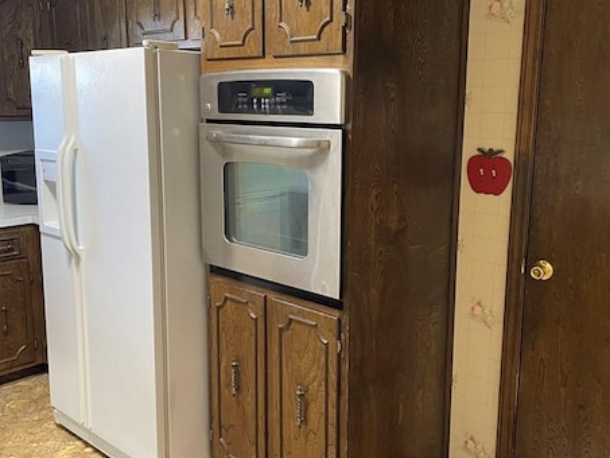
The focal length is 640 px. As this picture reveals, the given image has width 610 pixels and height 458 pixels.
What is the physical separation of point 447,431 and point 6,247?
7.40 feet

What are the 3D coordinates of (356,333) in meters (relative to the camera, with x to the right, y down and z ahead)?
(0.15, 0.31, 1.95)

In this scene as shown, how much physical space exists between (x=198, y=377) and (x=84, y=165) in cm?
93

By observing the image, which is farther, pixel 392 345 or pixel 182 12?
pixel 182 12

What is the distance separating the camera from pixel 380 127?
6.25 feet

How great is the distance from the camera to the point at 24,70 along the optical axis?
3495 mm

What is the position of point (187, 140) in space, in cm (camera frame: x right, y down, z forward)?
(-41, -31, 226)

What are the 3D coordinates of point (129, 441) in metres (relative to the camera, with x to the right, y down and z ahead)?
(-0.68, 0.83, 2.51)

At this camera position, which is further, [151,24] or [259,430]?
[151,24]

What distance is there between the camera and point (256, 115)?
2053mm

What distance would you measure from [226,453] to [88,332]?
75 centimetres

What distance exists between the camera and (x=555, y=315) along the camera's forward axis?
83.2 inches

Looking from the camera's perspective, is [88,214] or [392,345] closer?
[392,345]

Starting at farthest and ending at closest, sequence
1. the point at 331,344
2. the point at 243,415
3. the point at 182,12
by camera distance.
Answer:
1. the point at 182,12
2. the point at 243,415
3. the point at 331,344

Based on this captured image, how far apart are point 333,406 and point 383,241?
53 centimetres

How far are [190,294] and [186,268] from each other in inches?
3.9

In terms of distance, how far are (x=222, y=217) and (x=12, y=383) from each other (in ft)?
6.16

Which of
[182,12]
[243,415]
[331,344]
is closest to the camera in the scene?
[331,344]

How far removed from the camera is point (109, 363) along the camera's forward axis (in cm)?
254

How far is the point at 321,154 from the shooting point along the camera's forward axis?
1.87m

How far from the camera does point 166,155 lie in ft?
7.26

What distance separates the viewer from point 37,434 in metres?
2.87

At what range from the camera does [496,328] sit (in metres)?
2.27
